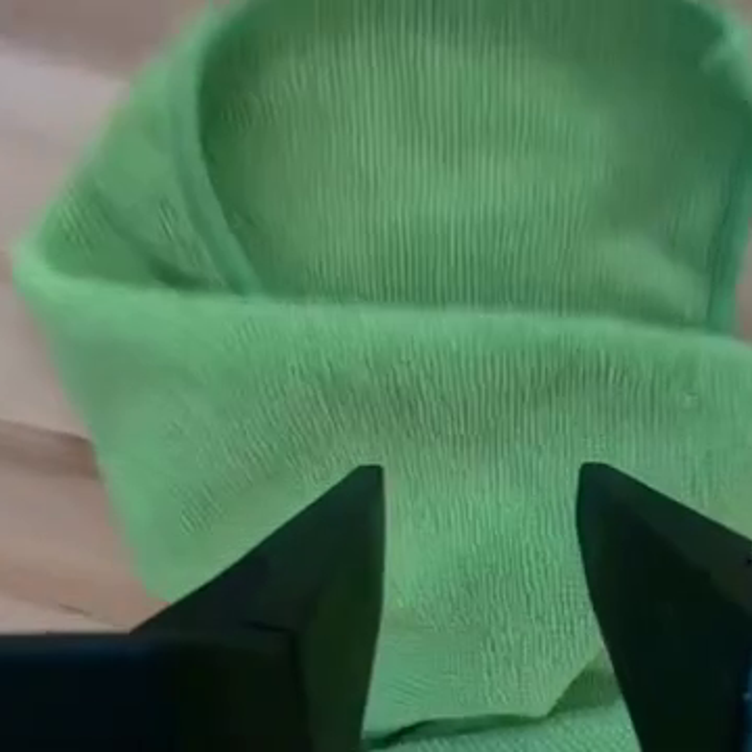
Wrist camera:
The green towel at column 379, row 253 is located 2 inches from the end effector's fingertips.
